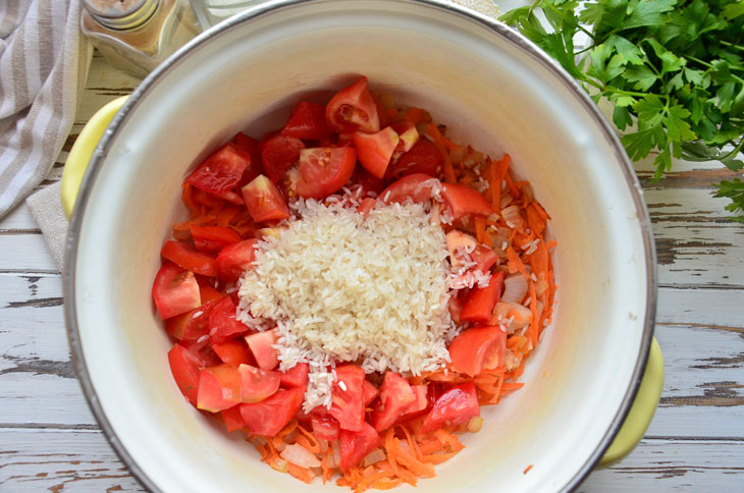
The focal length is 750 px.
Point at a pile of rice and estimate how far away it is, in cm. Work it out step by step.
Location: (352, 291)
Endpoints: (240, 291), (447, 289)
Apparent span = sqrt((447 - 240)^2 + (291 - 289)^2) = 207 px
Real span: about 8.8 cm
Distance = focal length * real span / apparent span = 750 * 8.8 / 207 = 31.9 cm
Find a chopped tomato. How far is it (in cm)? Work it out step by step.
Location: (349, 397)
Endpoints: (349, 365), (349, 430)
Apparent span = 430 - 365 = 65 px
Real span: about 2.7 cm
Distance = focal length * real span / apparent span = 750 * 2.7 / 65 = 31.2 cm
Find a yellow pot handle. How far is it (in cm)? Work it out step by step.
Location: (639, 408)
Endpoints: (608, 464), (660, 348)
Apparent span = sqrt((660 - 608)^2 + (464 - 348)^2) = 127 px
Real span: about 4.8 cm
Distance = focal length * real span / apparent span = 750 * 4.8 / 127 = 28.3 cm
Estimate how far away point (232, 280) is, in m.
0.329
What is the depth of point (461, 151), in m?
0.344
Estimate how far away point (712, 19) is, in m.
0.299
